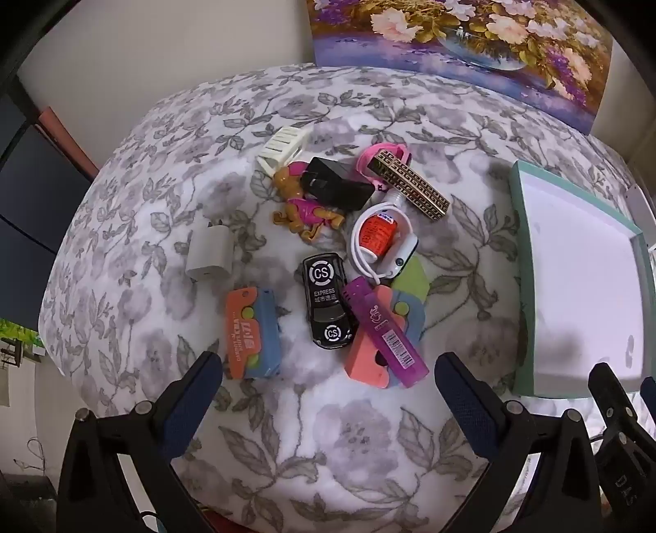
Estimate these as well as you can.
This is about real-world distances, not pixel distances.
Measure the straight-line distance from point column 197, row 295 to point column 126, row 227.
20.1cm.

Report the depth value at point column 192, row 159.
29.7cm.

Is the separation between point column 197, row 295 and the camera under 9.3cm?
Nope.

